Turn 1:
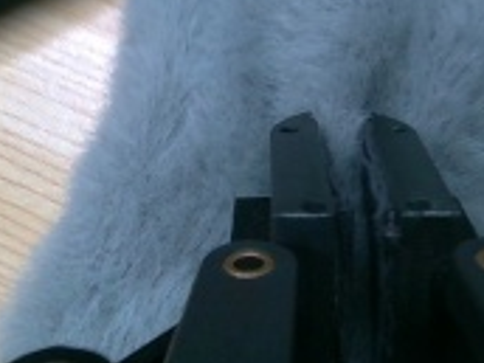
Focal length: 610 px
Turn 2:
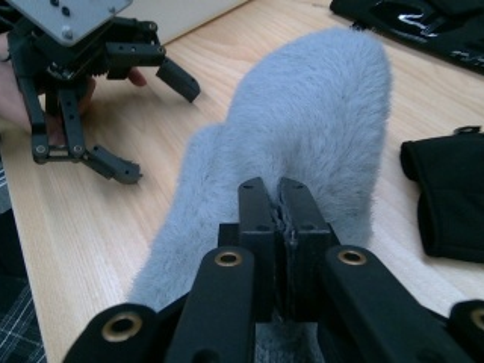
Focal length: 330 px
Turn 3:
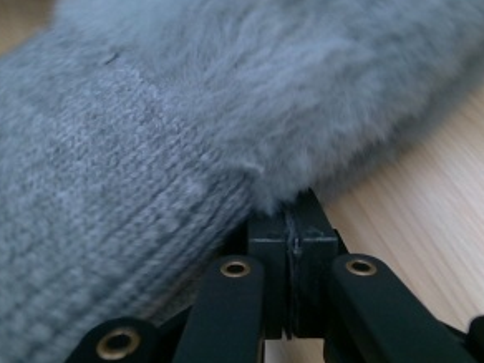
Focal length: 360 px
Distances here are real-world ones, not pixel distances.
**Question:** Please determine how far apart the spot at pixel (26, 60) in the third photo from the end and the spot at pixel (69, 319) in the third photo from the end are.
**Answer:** 7.2 cm

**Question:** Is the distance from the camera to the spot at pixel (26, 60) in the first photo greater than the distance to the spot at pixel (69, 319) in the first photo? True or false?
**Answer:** true

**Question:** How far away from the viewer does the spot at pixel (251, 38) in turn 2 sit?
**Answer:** Estimated at 34.5 cm.

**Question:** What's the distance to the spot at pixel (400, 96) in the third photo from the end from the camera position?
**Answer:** Roughly 11.5 cm.

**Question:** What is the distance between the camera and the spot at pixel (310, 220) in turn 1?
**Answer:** About 7.6 cm.

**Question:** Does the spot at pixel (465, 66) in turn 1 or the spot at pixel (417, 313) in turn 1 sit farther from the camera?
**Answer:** That would be the spot at pixel (465, 66) in turn 1.

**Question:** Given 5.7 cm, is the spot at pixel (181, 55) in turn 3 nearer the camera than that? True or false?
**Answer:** false

